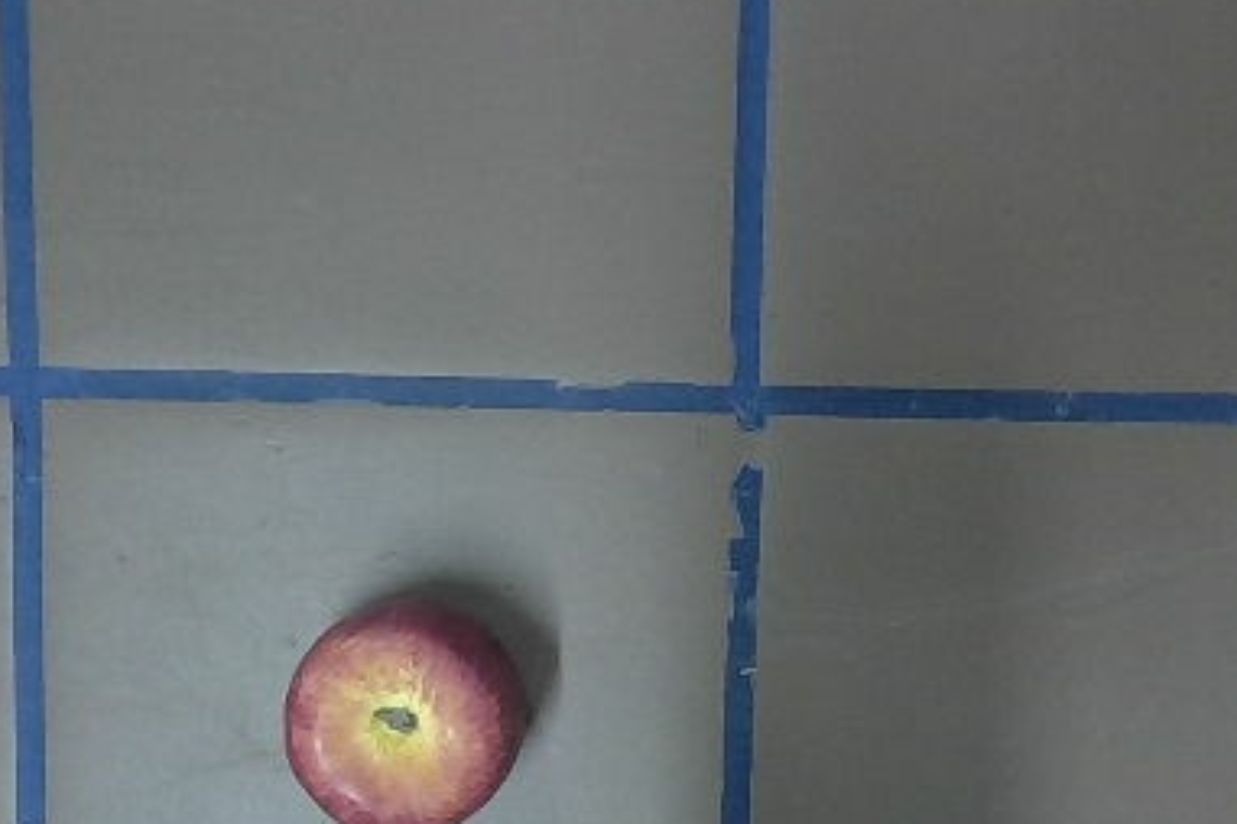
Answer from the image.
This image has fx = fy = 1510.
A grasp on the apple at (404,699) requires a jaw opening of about 73 mm.
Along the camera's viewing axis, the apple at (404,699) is 449 mm out.
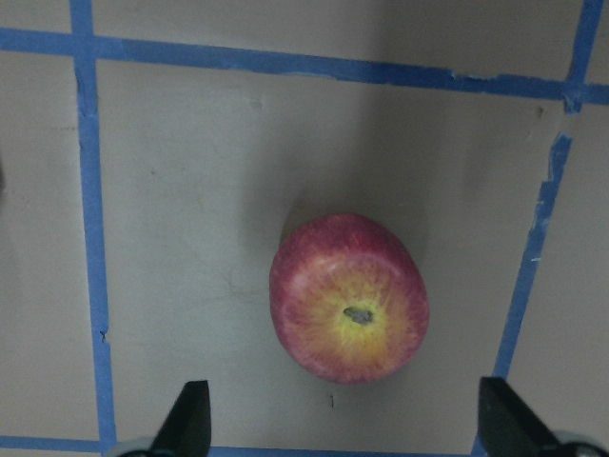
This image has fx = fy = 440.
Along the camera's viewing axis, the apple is 186 mm out.
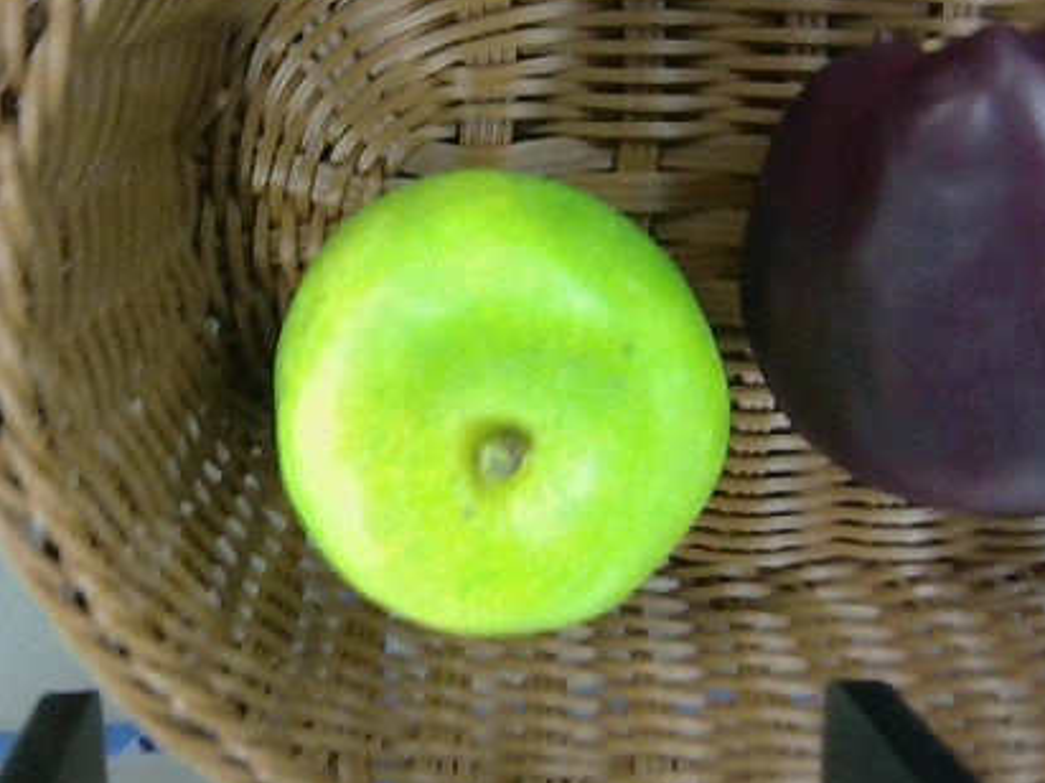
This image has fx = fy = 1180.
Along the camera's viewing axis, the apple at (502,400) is 189 mm out.
